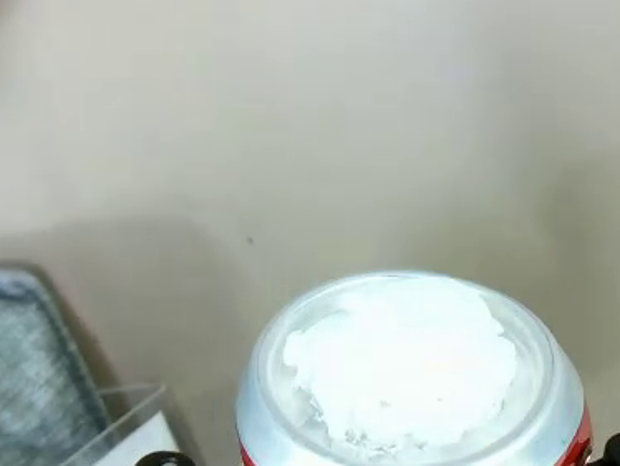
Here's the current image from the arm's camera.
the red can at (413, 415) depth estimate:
9.1 cm.
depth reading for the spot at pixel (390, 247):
16.8 cm.
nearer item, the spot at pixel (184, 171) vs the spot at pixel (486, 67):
The spot at pixel (486, 67).
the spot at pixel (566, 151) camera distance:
14.9 cm.
